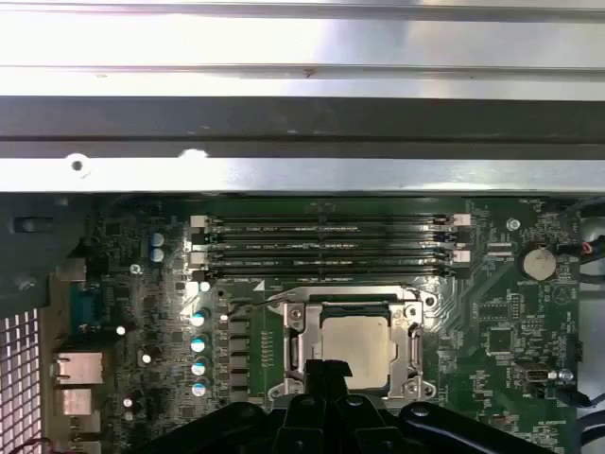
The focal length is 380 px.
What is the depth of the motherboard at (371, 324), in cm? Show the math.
Physical size ~ 31.0 cm
Edge pixels: (72, 324), (577, 325)
Size in the image = sqrt((577 - 72)**2 + (325 - 324)**2) = 505 px
Depth = focal length * physical size / size in the image = 380 * 31.0 / 505 = 23.3 cm
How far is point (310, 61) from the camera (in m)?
0.253
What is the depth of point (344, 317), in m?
0.220
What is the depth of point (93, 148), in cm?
7.4
